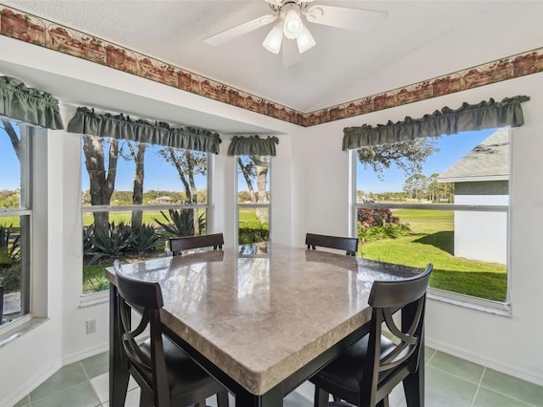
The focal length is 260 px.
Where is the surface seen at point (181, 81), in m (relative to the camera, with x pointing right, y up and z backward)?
(-0.79, 1.06, -2.21)

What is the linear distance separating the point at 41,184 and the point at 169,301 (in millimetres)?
1750

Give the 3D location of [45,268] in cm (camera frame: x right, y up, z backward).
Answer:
(-176, -51, -194)

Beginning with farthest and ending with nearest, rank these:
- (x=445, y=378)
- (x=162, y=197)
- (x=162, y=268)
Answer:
(x=162, y=197) → (x=445, y=378) → (x=162, y=268)

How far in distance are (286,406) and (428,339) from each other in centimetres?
157

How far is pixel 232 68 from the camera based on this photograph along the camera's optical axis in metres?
2.35

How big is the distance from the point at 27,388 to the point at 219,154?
8.55 ft

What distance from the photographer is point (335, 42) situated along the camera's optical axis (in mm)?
2249

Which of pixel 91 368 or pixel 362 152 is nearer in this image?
pixel 91 368

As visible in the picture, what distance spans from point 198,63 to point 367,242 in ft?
8.37

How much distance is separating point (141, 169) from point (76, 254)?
989 millimetres

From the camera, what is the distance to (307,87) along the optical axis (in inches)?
114

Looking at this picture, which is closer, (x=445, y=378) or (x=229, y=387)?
(x=229, y=387)

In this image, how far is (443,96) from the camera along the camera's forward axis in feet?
7.89

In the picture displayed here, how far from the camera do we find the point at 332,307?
1.00m

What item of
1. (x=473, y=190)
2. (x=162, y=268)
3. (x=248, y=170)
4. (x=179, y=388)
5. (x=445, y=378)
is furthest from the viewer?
(x=248, y=170)

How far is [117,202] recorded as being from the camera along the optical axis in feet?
8.18

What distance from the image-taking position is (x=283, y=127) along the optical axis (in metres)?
3.17

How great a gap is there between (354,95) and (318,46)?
88 cm

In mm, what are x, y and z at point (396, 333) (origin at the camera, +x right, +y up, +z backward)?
(484, -508, -1022)

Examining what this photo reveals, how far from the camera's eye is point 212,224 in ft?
10.5

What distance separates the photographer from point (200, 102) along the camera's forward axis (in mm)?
2343

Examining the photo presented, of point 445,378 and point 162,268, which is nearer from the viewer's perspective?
point 162,268
